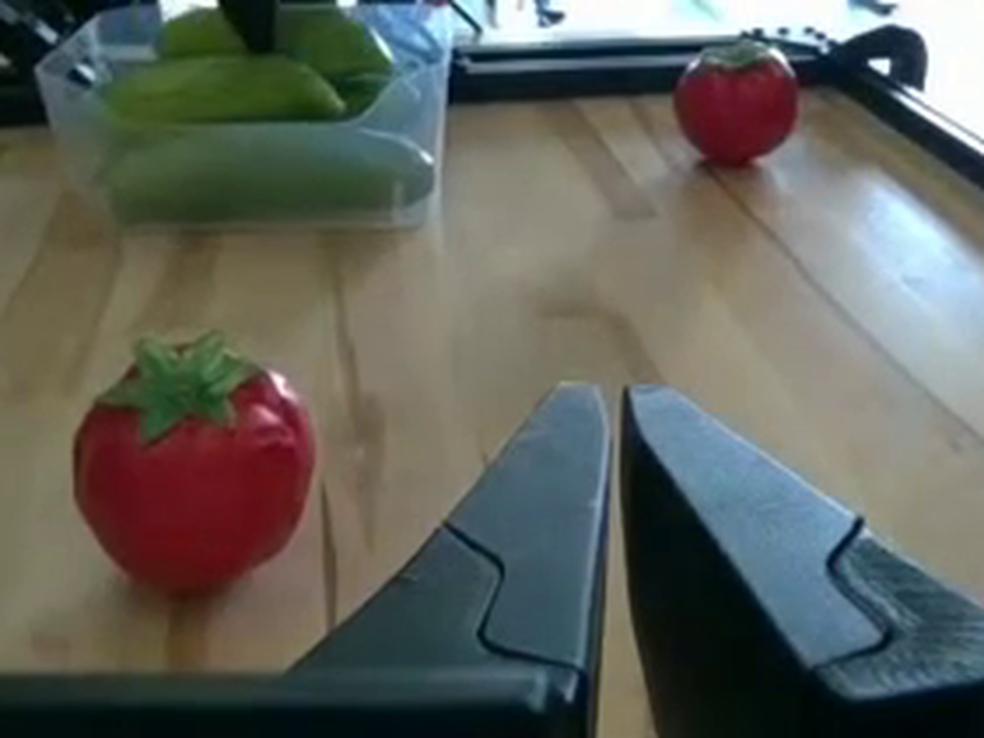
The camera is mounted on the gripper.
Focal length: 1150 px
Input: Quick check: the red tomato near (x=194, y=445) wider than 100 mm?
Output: No
